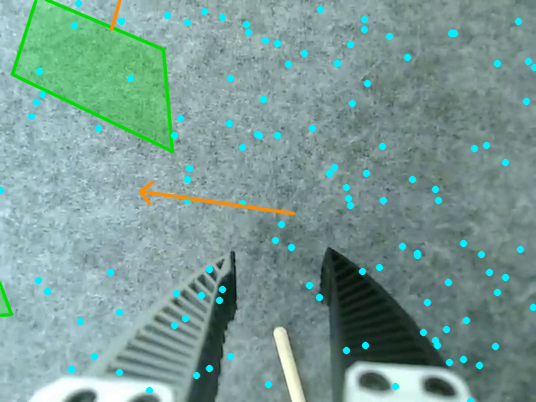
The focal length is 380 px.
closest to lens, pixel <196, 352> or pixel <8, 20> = pixel <196, 352>
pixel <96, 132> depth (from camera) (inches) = 6.5
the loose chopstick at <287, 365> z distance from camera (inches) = 6.1
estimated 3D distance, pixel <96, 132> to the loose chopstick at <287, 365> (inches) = 5.0
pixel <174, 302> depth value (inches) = 4.0
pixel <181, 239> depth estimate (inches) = 6.3
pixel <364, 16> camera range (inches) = 6.7
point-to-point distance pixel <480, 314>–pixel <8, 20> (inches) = 9.6
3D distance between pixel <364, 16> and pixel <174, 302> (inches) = 5.7
